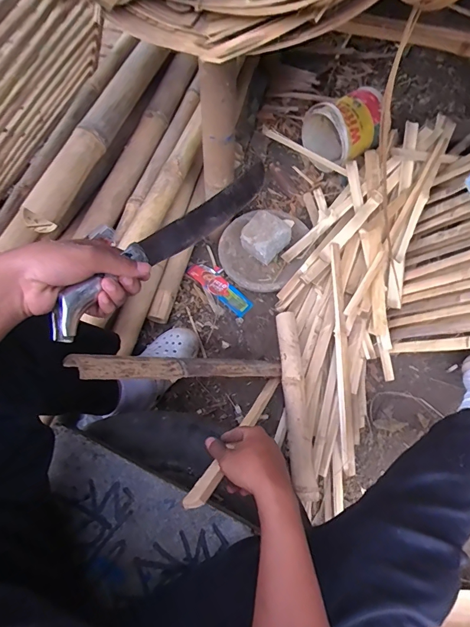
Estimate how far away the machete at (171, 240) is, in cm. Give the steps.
Edge pixels: (52, 328), (263, 165)
Physical size: about 32.6 cm
Size in pixels = sqrt((263 - 52)^2 + (328 - 165)^2) = 267 px
Focal length: about 380 px
Depth = focal length * physical size / size in pixels = 380 * 32.6 / 267 = 46.4 cm
